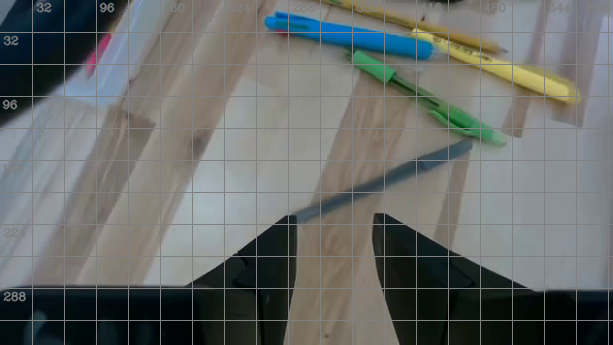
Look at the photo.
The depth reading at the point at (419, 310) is 7.2 cm.
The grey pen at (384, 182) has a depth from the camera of 22.8 cm.
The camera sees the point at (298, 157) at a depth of 23.2 cm.
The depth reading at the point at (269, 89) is 24.4 cm.
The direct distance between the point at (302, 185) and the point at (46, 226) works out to 18.4 cm.
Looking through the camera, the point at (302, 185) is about 22.8 cm away.
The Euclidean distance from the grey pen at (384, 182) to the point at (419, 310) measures 16.1 cm.
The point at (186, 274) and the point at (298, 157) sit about 11.4 cm from each other.
